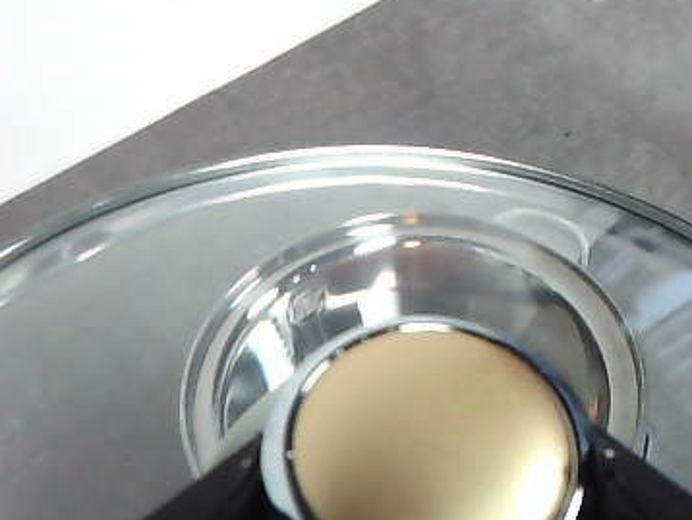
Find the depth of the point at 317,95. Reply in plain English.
The camera is 840 millimetres from the point at 317,95.
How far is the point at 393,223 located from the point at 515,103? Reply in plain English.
roughly 635 millimetres
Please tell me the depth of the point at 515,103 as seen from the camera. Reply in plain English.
I'd say 802 millimetres.
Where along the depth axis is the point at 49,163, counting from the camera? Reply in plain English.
It's 793 millimetres away.
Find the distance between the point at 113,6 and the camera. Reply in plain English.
Around 750 millimetres.
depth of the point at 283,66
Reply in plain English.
It's about 879 millimetres away.
